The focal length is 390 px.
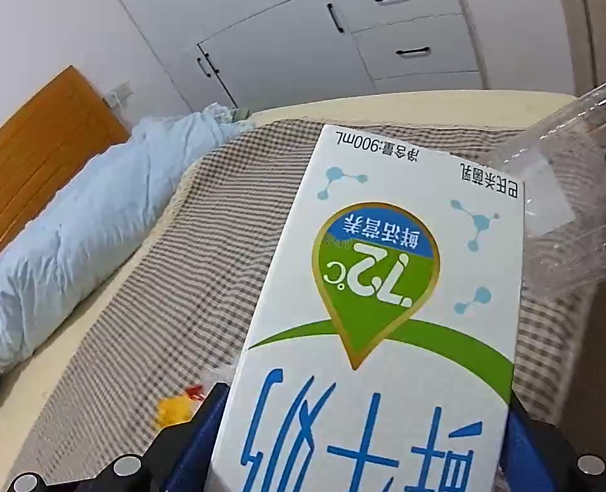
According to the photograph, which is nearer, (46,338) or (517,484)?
(517,484)

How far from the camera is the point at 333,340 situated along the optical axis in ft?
0.305

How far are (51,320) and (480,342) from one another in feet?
3.416

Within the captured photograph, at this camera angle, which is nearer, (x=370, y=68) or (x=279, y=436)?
(x=279, y=436)

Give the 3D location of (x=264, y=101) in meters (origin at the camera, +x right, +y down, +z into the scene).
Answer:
(-0.204, -0.707, 1.820)

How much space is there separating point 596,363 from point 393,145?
0.814 meters

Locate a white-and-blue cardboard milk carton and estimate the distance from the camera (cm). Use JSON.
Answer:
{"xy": [382, 336], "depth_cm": 9.3}

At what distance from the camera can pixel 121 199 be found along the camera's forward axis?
907 mm

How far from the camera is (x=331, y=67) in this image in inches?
56.62

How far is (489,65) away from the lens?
1044 mm

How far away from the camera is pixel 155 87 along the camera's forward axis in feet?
6.741

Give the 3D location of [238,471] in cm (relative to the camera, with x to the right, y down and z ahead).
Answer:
(-1.6, 5.1, 7.9)

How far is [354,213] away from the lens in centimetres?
10.9

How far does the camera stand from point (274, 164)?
0.844 metres

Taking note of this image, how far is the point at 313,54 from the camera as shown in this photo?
143.4 cm

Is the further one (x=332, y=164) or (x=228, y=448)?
(x=332, y=164)

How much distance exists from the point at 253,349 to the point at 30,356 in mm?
1171

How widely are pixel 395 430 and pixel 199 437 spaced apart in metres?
0.047
